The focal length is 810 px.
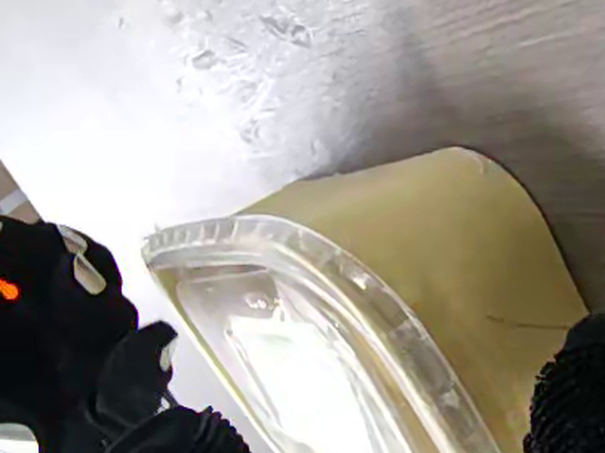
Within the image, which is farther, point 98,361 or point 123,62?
point 123,62

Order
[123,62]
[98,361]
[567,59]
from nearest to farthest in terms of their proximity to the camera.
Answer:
[567,59] < [98,361] < [123,62]

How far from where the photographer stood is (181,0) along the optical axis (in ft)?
0.973

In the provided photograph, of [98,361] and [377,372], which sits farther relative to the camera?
[98,361]

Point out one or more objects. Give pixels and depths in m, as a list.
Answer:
- tan container [433,258]: 0.179 m

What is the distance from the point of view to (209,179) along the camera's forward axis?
373 mm

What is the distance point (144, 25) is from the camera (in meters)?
0.337

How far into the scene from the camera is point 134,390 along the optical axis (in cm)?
26.6

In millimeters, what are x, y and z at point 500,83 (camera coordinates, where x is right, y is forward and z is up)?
(45, 181, 32)

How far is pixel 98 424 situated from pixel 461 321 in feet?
0.437

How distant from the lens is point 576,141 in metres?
0.170

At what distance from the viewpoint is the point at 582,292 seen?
0.196 m

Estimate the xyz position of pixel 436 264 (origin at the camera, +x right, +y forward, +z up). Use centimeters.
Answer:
(3.0, 17.8, -0.8)

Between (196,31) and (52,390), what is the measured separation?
0.425 feet

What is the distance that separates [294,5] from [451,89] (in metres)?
0.061

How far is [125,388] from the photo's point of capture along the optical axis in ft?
0.866

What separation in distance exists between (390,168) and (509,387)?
0.207 feet

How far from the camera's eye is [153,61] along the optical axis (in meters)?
0.350
